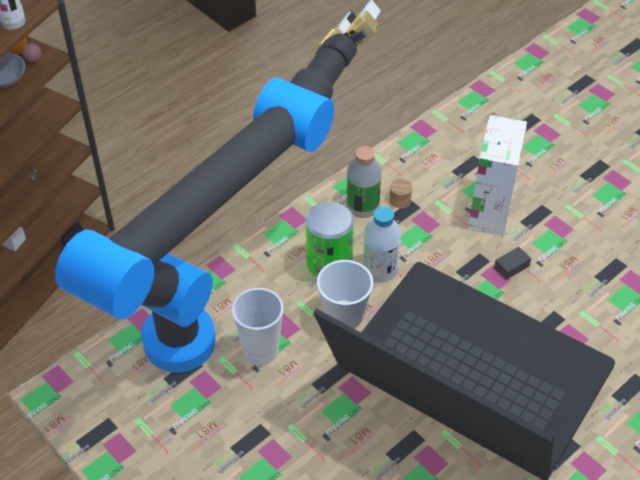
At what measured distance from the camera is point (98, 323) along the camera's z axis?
276.0 cm

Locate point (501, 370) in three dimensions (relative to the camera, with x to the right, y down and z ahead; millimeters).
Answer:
(266, 191, 1599)

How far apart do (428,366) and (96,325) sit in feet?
4.469

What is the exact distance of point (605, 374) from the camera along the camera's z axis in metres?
1.594

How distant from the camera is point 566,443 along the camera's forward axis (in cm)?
152.2

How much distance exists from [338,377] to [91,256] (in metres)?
0.452

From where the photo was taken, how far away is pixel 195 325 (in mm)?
1588

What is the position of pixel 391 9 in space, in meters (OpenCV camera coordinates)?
(0.233, -0.751, 3.554)

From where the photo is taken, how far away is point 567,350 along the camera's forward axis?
1.621m

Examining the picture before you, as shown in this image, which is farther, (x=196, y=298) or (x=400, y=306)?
(x=400, y=306)

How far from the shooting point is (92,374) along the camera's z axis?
5.275ft

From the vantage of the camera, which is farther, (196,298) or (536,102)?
(536,102)

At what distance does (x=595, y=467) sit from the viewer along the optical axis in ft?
4.960

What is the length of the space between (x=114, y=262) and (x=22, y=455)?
1.365m

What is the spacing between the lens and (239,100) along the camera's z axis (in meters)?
3.280

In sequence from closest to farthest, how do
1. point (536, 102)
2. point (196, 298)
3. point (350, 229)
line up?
point (196, 298)
point (350, 229)
point (536, 102)

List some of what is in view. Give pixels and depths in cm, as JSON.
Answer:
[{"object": "box", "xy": [496, 175], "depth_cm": 167.4}, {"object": "laptop", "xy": [479, 362], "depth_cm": 160.6}]

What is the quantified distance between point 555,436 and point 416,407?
0.649ft
